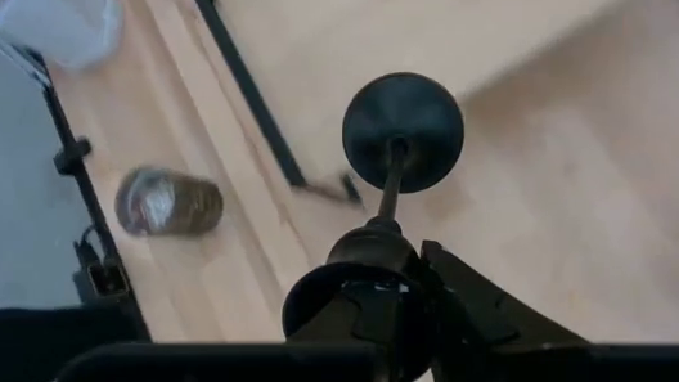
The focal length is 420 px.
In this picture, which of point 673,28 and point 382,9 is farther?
point 673,28

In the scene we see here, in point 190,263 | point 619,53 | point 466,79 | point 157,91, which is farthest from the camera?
point 157,91

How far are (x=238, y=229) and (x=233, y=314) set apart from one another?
0.100 metres

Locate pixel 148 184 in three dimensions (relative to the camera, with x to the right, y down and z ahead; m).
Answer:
(-0.202, -0.007, 0.451)

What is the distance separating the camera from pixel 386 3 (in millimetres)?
329

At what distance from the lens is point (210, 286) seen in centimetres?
51.3

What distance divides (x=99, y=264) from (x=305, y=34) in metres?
0.386

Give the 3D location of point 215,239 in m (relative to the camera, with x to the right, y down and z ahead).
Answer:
(-0.151, 0.060, 0.518)

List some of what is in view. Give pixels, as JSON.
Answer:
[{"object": "stem", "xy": [390, 191]}]

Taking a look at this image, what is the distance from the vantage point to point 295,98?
34.4 cm

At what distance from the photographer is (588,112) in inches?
16.24

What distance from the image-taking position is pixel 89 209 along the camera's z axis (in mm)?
580

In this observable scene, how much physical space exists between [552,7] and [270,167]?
13.30 inches

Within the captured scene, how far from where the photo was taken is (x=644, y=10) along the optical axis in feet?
1.336

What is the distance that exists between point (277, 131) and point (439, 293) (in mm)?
251

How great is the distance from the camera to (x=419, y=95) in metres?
0.162

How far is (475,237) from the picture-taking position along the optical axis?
431mm

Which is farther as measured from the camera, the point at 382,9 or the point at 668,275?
the point at 668,275
